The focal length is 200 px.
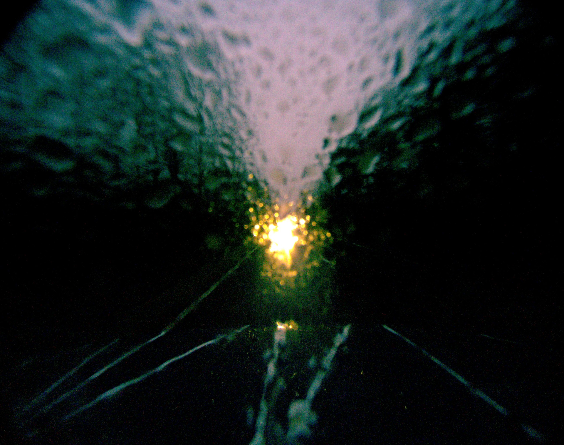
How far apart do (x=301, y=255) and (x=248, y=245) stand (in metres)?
7.24

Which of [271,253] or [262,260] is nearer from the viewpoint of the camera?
[262,260]

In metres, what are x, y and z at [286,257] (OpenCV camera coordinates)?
(0.18, 1.54, 9.32)

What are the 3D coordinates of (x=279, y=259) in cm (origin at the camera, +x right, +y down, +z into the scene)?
(-14, 157, 902)

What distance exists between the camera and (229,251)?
12445mm

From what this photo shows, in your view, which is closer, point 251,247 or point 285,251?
point 285,251

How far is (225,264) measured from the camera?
8.54 metres

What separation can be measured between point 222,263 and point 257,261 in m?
1.61

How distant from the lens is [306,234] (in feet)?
81.7

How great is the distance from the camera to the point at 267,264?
7848mm

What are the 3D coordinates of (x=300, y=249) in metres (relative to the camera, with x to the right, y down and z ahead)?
(1.03, 1.49, 11.91)

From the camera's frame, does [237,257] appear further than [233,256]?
No

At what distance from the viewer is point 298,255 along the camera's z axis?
9758mm

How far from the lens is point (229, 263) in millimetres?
8778

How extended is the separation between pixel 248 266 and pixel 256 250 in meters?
4.48

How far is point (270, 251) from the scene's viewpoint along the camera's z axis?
1132cm

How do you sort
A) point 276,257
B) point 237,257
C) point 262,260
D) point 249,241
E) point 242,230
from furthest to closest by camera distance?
point 242,230 > point 249,241 > point 237,257 > point 276,257 > point 262,260

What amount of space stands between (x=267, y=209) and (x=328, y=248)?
2604 inches

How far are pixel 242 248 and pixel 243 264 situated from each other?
6336mm

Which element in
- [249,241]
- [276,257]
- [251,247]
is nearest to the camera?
[276,257]

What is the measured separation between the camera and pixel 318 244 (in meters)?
14.5

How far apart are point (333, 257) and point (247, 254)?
461 centimetres

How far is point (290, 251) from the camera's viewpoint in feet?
36.7
